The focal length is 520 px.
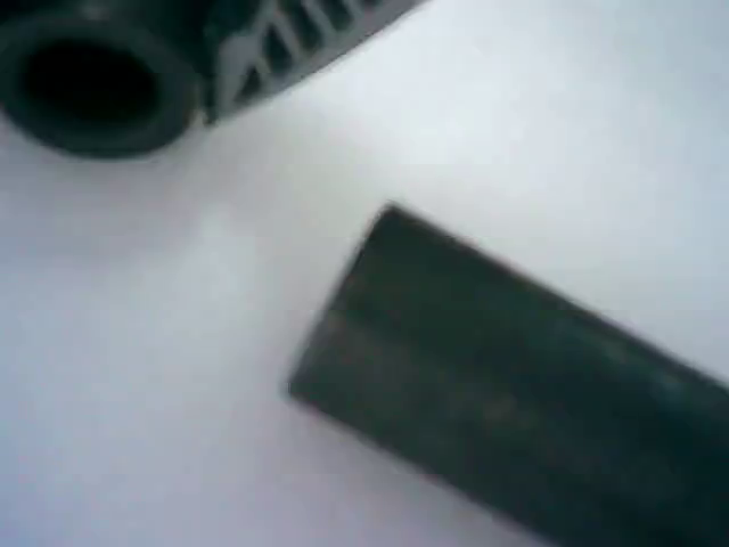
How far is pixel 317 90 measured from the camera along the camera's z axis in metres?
0.102

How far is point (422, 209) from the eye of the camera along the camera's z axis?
11.4 centimetres

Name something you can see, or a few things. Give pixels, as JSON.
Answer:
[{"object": "dark sleeve", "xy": [501, 389]}]

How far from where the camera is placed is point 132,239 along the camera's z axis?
0.125 m
